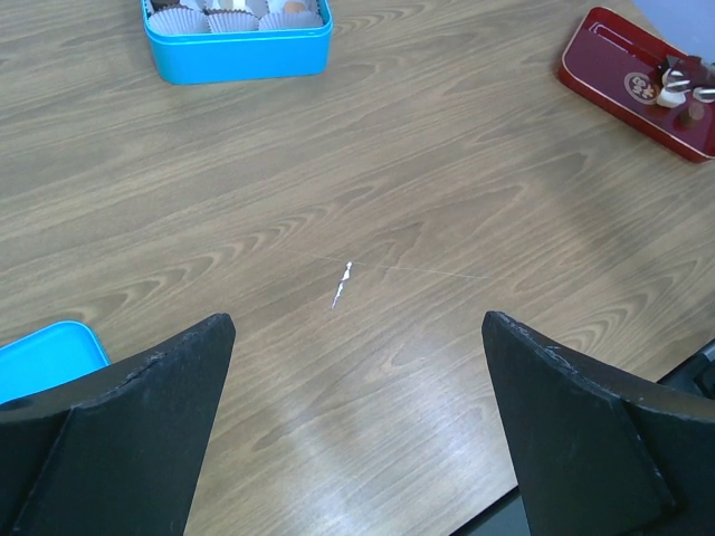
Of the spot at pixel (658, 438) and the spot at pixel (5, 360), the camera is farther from the spot at pixel (5, 360).
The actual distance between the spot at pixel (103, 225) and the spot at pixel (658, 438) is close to 43 centimetres.
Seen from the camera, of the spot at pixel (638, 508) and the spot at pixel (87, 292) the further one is the spot at pixel (87, 292).
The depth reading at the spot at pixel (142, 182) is 41 centimetres.
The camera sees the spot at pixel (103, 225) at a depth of 39 centimetres.
